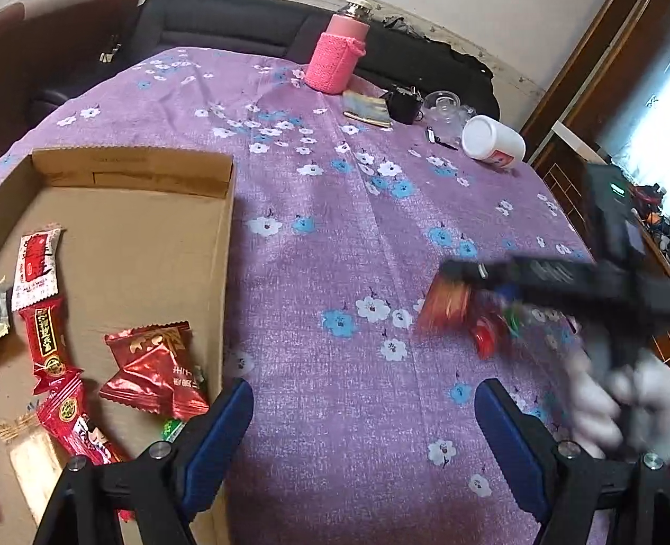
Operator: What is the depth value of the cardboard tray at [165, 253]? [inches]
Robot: 8.1 inches
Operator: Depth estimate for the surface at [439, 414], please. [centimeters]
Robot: 19.6 centimeters
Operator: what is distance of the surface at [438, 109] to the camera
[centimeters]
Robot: 53.8 centimeters
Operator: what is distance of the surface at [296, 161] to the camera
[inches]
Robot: 13.0 inches
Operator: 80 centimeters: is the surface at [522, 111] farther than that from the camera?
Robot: yes
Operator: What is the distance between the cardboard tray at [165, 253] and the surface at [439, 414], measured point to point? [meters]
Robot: 0.218 meters
